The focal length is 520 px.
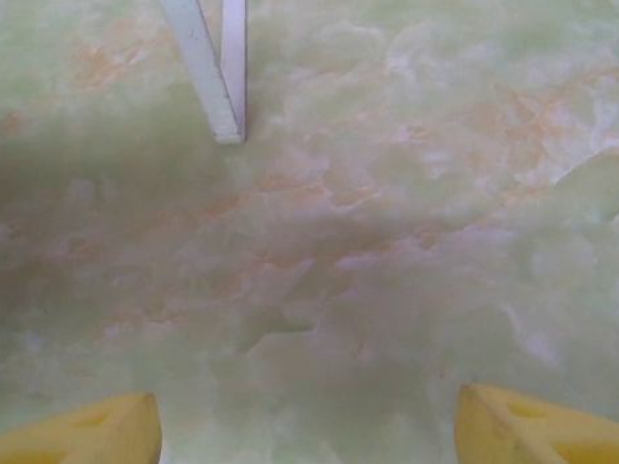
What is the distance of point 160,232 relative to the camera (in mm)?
219

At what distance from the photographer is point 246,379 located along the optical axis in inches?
7.70

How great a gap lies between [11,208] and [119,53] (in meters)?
0.092

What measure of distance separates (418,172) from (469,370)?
0.083 meters

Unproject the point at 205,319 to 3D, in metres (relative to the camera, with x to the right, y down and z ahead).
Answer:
(-0.041, 0.034, 0.204)

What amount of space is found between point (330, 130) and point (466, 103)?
0.208 ft

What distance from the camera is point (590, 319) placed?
198mm

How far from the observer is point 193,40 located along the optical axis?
0.166m

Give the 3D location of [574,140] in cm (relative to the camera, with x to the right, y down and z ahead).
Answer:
(11.6, -4.0, 22.6)

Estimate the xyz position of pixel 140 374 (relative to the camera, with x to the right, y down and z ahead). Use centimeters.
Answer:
(-6.4, 5.4, 19.8)

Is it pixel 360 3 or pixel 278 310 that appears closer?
pixel 278 310

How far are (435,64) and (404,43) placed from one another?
19 millimetres

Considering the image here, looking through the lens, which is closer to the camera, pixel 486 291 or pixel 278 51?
pixel 486 291

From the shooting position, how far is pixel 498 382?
19.1 cm

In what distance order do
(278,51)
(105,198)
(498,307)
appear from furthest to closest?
(278,51)
(105,198)
(498,307)

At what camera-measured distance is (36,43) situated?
0.260m

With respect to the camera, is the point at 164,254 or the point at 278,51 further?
the point at 278,51

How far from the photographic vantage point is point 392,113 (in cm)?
23.5

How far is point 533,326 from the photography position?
0.198 m

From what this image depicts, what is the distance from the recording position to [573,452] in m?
0.071

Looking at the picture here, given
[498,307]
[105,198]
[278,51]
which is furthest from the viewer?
[278,51]

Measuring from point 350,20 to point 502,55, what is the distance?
0.247ft

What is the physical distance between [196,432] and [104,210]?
101 millimetres
